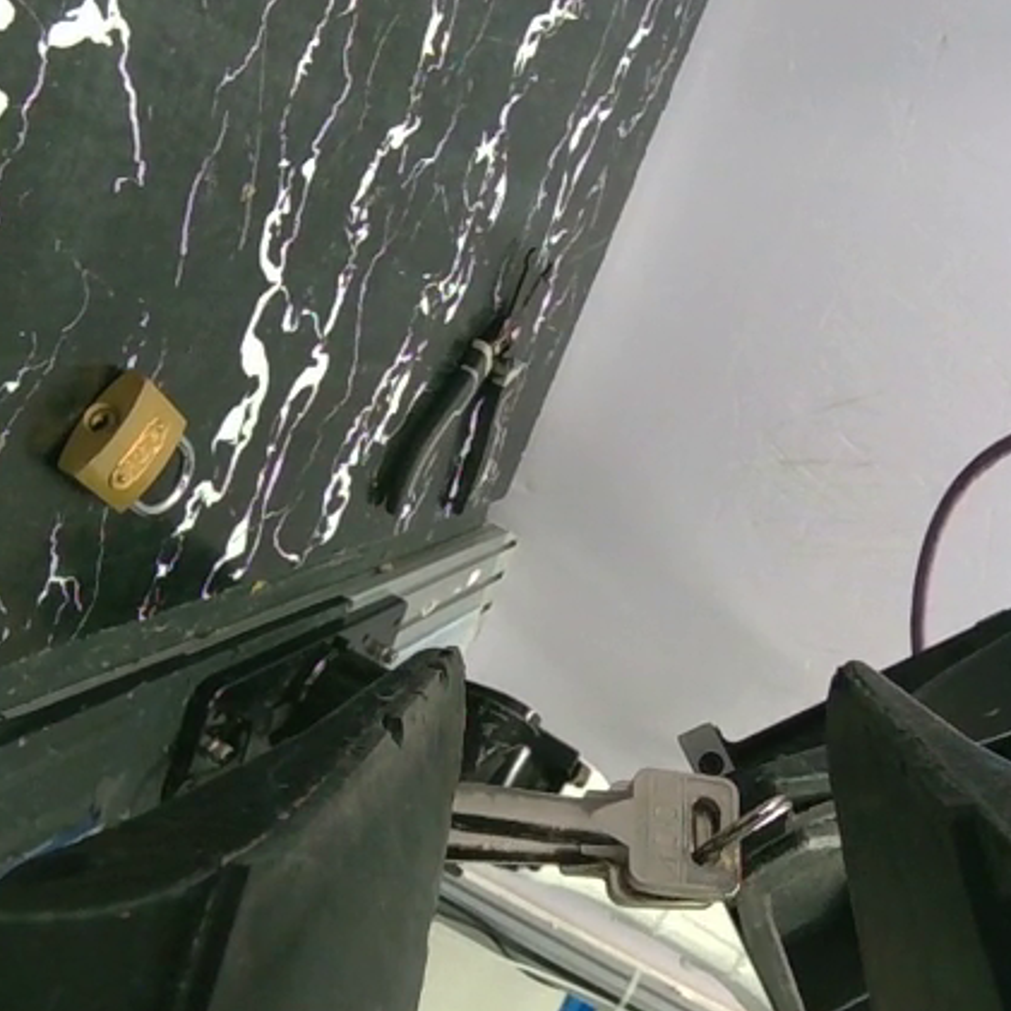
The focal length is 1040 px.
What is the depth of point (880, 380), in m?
0.737
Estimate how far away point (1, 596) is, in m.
0.310
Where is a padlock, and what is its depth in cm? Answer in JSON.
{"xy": [126, 435], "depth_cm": 31.0}
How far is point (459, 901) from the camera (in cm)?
86.3
